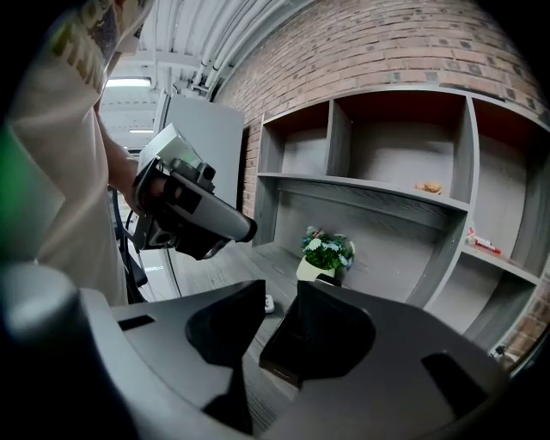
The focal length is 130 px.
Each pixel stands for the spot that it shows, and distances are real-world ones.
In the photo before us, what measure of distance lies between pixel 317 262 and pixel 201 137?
0.890 m

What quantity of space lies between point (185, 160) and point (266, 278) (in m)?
0.400

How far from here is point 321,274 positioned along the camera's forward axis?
0.634 ft

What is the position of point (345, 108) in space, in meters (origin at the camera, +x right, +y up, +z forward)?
(0.183, 0.296, 0.265)

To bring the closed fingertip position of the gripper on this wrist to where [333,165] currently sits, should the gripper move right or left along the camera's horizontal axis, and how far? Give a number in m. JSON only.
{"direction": "right", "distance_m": 0.151}

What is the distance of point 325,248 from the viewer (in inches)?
14.29

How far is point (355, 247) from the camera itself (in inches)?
14.80

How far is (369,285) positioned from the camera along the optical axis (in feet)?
1.107

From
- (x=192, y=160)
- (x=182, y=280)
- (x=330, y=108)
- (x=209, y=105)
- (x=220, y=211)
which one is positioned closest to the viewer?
(x=220, y=211)

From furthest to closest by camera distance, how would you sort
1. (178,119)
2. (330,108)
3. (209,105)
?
(209,105) > (178,119) > (330,108)

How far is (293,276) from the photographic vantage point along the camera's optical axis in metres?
0.436

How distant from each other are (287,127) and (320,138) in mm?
149

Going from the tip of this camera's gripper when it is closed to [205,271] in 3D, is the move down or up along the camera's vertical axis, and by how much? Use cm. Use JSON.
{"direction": "down", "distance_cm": 12.8}

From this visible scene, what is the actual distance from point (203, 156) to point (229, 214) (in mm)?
801

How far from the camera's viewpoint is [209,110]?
607 millimetres

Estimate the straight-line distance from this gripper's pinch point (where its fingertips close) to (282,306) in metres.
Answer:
0.275

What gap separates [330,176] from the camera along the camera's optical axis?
0.933ft

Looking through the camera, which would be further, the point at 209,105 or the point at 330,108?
the point at 209,105

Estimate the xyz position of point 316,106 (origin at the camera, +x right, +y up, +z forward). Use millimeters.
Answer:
(107, 313, 287)

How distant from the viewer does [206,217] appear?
0.346 feet

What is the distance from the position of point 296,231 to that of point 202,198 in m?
0.491

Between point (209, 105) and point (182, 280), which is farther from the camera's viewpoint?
point (209, 105)

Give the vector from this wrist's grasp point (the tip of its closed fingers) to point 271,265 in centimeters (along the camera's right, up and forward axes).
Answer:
(-2.0, -13.0, 37.8)

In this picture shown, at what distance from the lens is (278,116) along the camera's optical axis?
39.1cm

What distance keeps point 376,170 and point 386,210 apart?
11.8 centimetres

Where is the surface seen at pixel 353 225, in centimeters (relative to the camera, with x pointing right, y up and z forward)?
(23.8, -2.2, 37.5)
